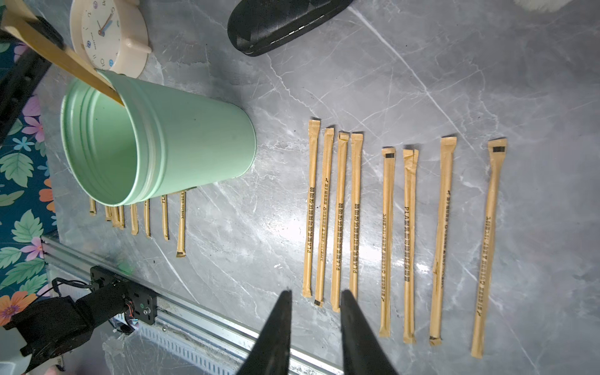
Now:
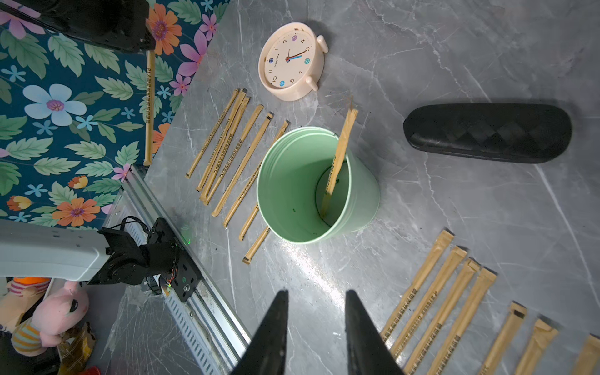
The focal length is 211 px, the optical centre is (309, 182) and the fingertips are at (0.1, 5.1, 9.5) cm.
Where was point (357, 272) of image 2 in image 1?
[267, 203]
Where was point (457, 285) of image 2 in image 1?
[339, 162]
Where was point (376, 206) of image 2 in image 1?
[253, 134]
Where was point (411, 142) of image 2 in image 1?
[242, 51]
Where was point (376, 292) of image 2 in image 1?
[288, 210]
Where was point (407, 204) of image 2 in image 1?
[275, 116]
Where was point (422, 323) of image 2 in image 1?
[329, 212]
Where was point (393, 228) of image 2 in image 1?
[275, 145]
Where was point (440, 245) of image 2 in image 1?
[313, 135]
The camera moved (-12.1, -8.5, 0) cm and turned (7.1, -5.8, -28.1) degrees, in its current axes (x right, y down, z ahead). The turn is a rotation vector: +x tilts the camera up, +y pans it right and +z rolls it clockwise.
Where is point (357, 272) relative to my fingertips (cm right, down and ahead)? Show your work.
Same point in image 1: (267, 203)
Lens distortion: small
Corrected for the turn = (267, 203) rotated by (-7.1, 5.8, 28.1) degrees = (276, 211)
Disparity in x = 276 - 357 = -81 px
Pixels from centre = 276 - 309 = -33 px
Depth = (focal length * move right - pixels from centre * move ahead) / disparity = (211 * (-12.1) - (-33) * 0) / (-81) = (-2553.1 - 0) / (-81) = -2553.1 / (-81) = 31.5 cm
Right of the camera ≈ 7.2 cm
Down from the camera ≈ 12.5 cm
Offset = (right, down, depth) - fingertips = (7.2, 12.5, 31.5) - (0.1, 5.1, 9.5) = (7.1, 7.4, 22.0) cm
Would closing now pinch that exact spot? no
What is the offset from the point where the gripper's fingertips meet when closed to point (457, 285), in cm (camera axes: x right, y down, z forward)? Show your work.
Same point in image 1: (339, 162)
Lens distortion: small
Corrected for the turn = (339, 162) rotated by (-7.1, 5.8, 28.1) degrees = (360, 209)
Disparity in x = 360 - 457 = -97 px
Pixels from centre = 360 - 309 = 51 px
Depth = (focal length * move right - pixels from centre * move ahead) / disparity = (211 * (-12.1) - 51 * 0) / (-97) = (-2553.1 - 0) / (-97) = -2553.1 / (-97) = 26.3 cm
Right of the camera ≈ 18.4 cm
Down from the camera ≈ 12.0 cm
Offset = (right, down, depth) - fingertips = (18.4, 12.0, 26.3) - (0.1, 5.1, 9.5) = (18.3, 6.9, 16.8) cm
Would closing now pinch that exact spot? no
